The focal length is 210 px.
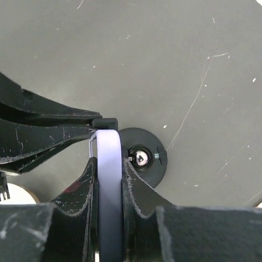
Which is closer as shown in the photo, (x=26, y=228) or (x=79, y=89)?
(x=26, y=228)

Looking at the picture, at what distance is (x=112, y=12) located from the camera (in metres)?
0.409

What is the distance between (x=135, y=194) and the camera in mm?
85

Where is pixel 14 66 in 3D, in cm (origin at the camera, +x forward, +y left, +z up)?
(38.4, 21.6, 12.0)

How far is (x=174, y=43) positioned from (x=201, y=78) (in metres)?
0.084

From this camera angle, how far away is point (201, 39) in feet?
1.343

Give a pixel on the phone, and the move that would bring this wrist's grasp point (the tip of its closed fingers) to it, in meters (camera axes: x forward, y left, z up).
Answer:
[109, 147], offset (-0.042, -0.001, 0.013)

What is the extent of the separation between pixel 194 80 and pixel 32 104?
1.084 ft

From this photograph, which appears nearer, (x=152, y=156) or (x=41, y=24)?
(x=152, y=156)

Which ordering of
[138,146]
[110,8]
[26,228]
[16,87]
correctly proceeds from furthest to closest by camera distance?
[110,8]
[138,146]
[16,87]
[26,228]

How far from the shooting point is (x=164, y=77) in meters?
0.395

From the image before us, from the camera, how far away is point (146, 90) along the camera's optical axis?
38.9 cm

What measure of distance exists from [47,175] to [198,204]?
0.263 metres

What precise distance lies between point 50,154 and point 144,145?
0.660 feet

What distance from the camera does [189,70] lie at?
15.70 inches

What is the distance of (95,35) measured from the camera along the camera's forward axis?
40.0 cm

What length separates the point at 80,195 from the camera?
83 millimetres

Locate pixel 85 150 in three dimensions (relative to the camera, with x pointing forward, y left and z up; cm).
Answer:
(36.8, 7.8, -3.5)
